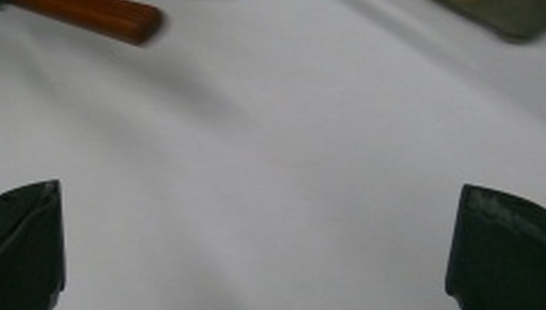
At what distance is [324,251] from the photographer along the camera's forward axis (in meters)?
0.164

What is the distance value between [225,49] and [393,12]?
7.9 centimetres

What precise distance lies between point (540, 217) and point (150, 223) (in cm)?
12.5

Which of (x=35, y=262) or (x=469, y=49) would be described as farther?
(x=469, y=49)

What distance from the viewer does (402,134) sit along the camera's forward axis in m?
0.193

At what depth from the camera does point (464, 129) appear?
19.3 centimetres

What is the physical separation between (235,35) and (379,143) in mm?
92

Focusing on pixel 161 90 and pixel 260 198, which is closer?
pixel 260 198

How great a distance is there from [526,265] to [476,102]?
0.129 metres

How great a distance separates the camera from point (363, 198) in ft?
0.578

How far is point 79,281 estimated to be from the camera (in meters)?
0.160

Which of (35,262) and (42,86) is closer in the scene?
(35,262)

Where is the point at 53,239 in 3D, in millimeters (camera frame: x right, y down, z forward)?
(-39, 15, 84)

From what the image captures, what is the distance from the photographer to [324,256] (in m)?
0.163

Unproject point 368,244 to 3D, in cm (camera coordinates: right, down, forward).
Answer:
(3.0, 2.9, 16.5)

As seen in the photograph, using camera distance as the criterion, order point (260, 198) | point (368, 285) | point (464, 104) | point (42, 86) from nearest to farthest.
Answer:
point (368, 285) < point (260, 198) < point (464, 104) < point (42, 86)

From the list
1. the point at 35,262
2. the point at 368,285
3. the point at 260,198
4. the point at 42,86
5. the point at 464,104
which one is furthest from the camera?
the point at 42,86

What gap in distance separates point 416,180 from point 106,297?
0.112m

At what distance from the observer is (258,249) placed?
0.165m

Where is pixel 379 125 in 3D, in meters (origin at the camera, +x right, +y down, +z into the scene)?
(0.040, -0.011, 0.197)

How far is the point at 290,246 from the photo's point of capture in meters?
0.166

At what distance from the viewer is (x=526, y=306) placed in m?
0.083

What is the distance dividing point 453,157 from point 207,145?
0.294 feet
